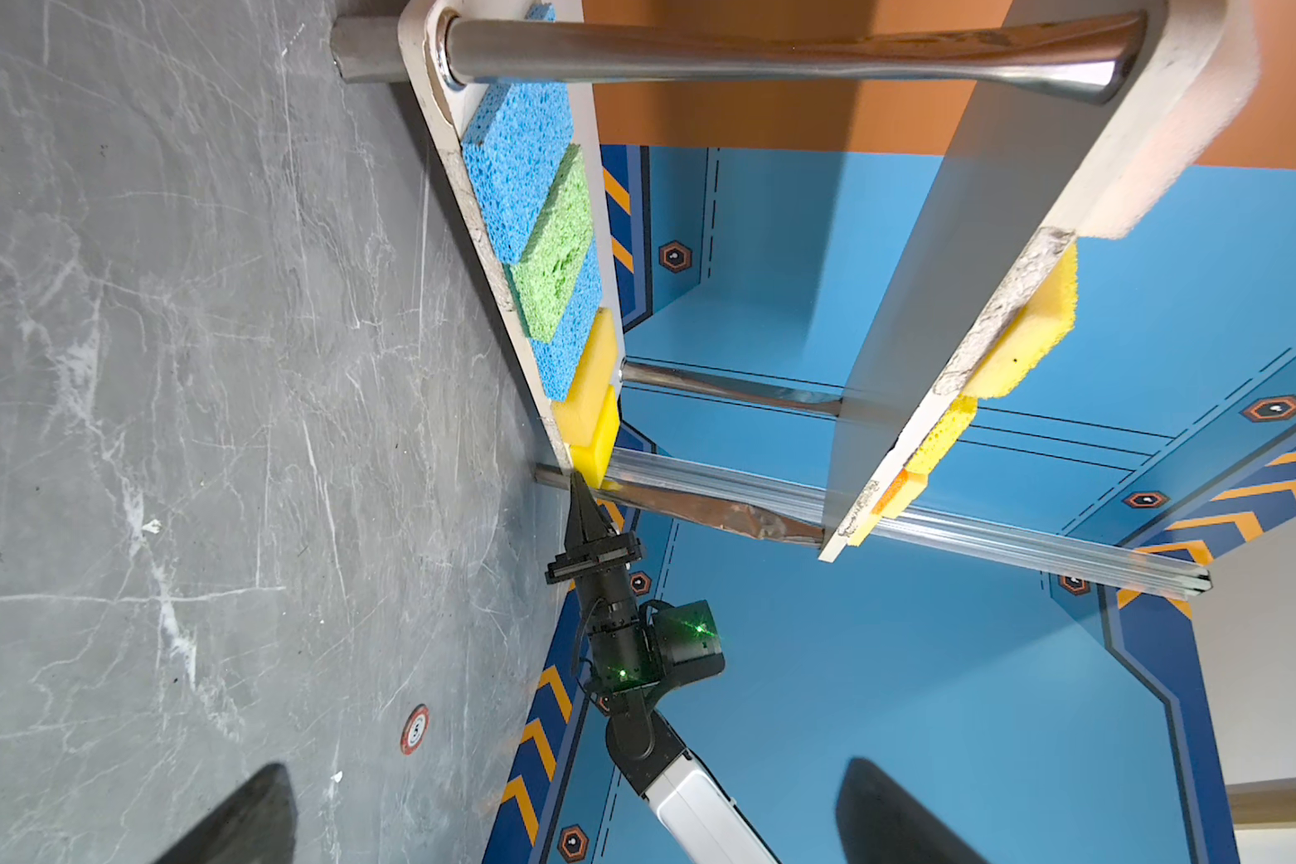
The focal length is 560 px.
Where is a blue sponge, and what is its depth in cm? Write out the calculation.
Position in the image: (558, 355)
Endpoints: (543, 384), (593, 246)
Apparent span = √((593 − 543)² + (384 − 246)²) = 147 px
Physical span ≈ 12.3 cm
Distance = focal length × physical span ÷ apparent span = 560 × 12.3 ÷ 147 = 46.9 cm
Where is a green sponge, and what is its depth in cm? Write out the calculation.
Position in the image: (541, 275)
Endpoints: (522, 319), (585, 174)
Apparent span = √((585 − 522)² + (319 − 174)²) = 158 px
Physical span ≈ 11.6 cm
Distance = focal length × physical span ÷ apparent span = 560 × 11.6 ÷ 158 = 41.1 cm
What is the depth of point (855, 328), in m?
0.71
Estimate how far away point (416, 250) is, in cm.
38.1
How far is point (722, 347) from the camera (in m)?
0.81
